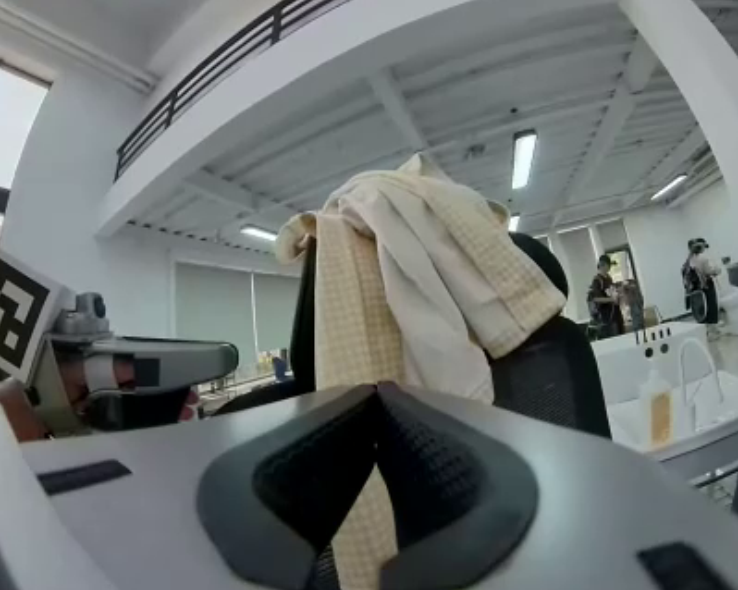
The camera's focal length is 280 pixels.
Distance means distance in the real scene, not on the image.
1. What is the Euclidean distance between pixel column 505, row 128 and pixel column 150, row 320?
Going straight from pixel column 505, row 128 to pixel column 150, row 320 covers 4.69 m.
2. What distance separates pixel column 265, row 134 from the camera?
Pixel column 265, row 134 has a depth from the camera of 1.91 m.
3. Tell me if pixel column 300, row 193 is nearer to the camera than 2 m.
no
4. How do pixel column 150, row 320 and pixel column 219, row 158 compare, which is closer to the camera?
Pixel column 150, row 320 and pixel column 219, row 158 differ in depth, and the closer of them is pixel column 219, row 158.
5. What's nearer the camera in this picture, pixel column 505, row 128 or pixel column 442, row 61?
Between pixel column 505, row 128 and pixel column 442, row 61, the one that comes first in depth is pixel column 442, row 61.
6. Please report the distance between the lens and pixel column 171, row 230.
Pixel column 171, row 230 sits 3.45 m from the camera.
